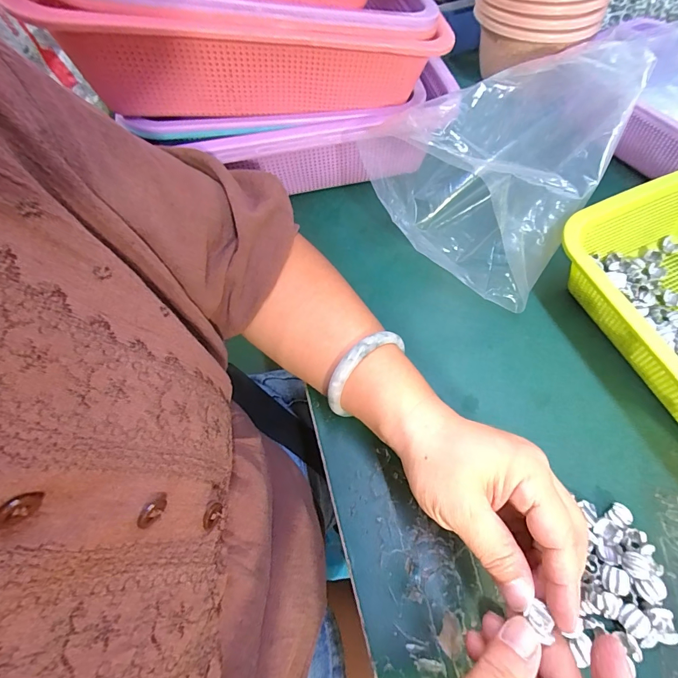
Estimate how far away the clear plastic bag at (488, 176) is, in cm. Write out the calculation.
Opposite edges: (632, 42), (480, 296)
Physical size ~ 29.0 cm
Size in the image = sqrt((632 - 480)**2 + (296 - 42)**2) = 296 px
Focal length ~ 380 px
Depth = focal length * physical size / size in the image = 380 * 29.0 / 296 = 37.2 cm
